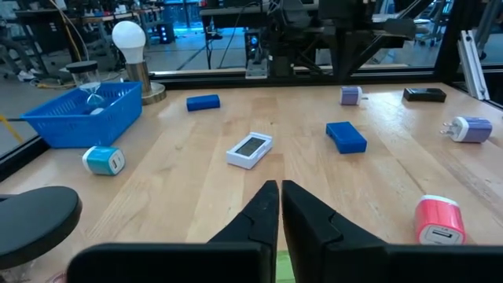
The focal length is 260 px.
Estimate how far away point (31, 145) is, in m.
0.349
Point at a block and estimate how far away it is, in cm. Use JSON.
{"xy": [350, 141], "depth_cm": 32.4}
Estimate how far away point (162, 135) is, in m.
0.395
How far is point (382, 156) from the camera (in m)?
0.319
